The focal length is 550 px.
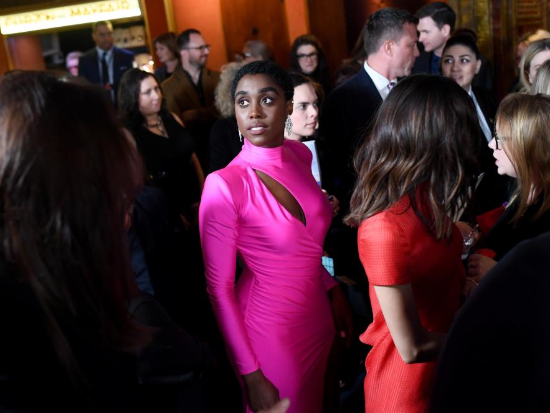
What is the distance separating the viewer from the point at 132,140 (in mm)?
1525

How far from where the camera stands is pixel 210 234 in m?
1.58

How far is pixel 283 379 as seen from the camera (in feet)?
5.60

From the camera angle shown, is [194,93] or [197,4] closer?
[194,93]

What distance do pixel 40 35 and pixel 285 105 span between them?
20.4ft

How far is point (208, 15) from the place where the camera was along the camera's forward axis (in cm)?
709

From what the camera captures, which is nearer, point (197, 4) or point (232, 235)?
point (232, 235)

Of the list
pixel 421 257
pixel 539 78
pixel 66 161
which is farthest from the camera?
pixel 539 78

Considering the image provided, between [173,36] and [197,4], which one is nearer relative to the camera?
[173,36]

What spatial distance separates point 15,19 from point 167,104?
11.9ft

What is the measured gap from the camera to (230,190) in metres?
1.59

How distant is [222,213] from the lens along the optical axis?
1.57 meters

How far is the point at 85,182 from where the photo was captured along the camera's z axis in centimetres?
81

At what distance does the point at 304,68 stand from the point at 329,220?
11.0 ft

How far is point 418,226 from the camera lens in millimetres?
1361

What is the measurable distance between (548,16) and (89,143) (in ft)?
18.0

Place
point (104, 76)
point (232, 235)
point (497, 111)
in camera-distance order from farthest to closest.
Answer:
point (104, 76) > point (497, 111) > point (232, 235)

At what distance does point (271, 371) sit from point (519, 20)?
4879mm

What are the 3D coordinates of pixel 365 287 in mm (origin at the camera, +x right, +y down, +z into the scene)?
(395, 350, 2409)

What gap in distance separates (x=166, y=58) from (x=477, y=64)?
3.20 meters

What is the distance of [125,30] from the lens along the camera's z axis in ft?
22.6

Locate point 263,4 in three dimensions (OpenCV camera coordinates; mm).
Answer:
(-148, -2669, 7308)

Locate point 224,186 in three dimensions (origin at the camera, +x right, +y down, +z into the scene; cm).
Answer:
(-15, -6, 160)
